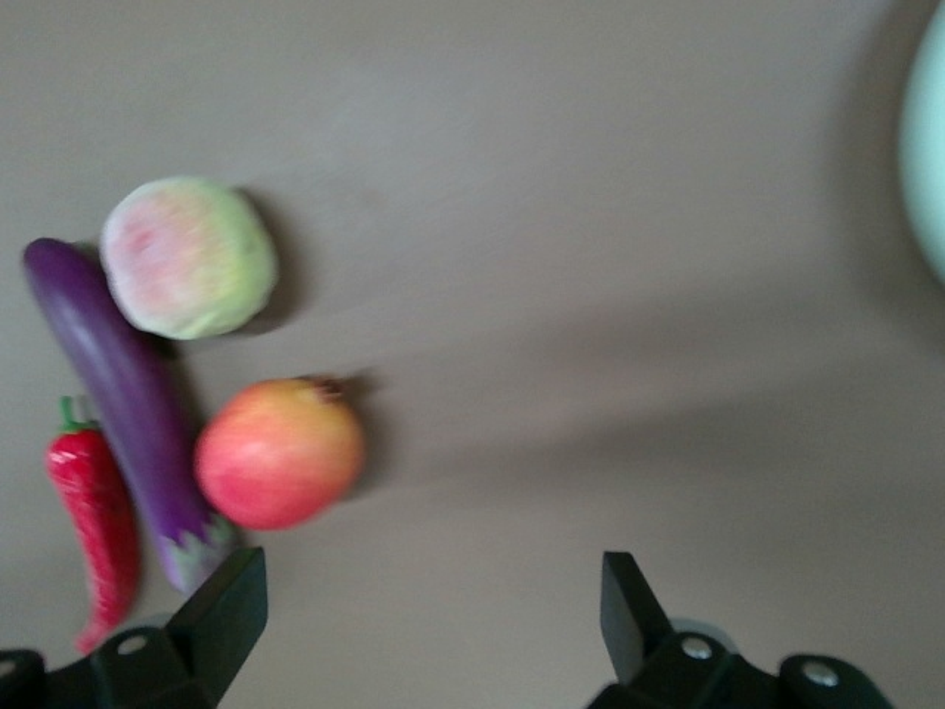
Q1. Which way and how far, on each of its three axes, should the hand travel to reach the peach at pixel x=188, y=254? Give it in cm. Count right and up and forward as positive.
A1. -11.8, +9.4, +10.5

Q2. How far left or right should I steer the arm to line up with the round red-yellow fruit at pixel x=281, y=454? Give it in cm. Count right as positive.
A2. -8.1

Q3. Estimate the camera's range to the round red-yellow fruit at pixel x=281, y=454. Give it in cm.
A3. 27.1

Q4. Relative to the claw's center line in the wrist camera, how far up or down is the round red-yellow fruit at pixel x=281, y=454? Give it in cm. Count up as positive.
A4. +0.1

